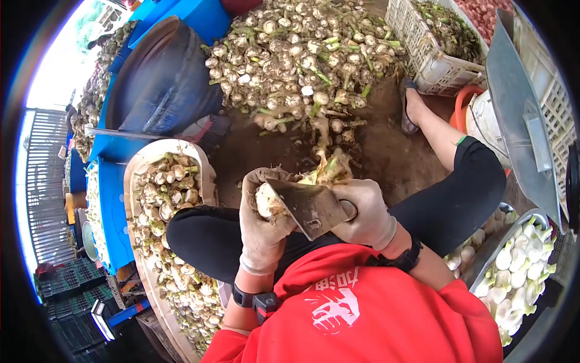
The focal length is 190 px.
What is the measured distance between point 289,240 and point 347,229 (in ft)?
0.743

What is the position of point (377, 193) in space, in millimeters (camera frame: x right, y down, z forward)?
(99, 7, 220)

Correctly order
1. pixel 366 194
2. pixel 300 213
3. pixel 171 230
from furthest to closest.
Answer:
pixel 171 230 > pixel 366 194 > pixel 300 213

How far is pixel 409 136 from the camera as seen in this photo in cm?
61.5

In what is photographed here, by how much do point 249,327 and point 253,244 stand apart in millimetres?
189

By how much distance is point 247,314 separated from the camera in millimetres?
259

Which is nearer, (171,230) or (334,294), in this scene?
(334,294)

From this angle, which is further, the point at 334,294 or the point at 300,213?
the point at 334,294

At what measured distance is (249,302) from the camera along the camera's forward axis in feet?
0.845

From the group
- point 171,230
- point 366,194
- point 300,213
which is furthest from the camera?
point 171,230

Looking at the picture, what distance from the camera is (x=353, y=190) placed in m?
0.220

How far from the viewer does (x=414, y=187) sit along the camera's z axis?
61.7 centimetres

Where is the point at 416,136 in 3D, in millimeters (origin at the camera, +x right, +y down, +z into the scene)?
(463, -203, 606)

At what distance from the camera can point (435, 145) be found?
1.424 ft

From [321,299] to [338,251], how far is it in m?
0.136

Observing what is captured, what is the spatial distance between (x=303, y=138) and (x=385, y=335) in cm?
66.9

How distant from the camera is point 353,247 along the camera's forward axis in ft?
1.123

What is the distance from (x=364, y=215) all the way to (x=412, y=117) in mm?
542

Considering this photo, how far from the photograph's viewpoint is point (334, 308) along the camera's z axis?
0.196 metres

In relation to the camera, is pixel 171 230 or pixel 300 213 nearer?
pixel 300 213

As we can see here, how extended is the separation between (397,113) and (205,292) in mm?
993

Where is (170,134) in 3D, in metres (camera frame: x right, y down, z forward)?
(-0.532, -0.220, 0.603)

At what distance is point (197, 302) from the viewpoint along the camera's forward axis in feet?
1.826
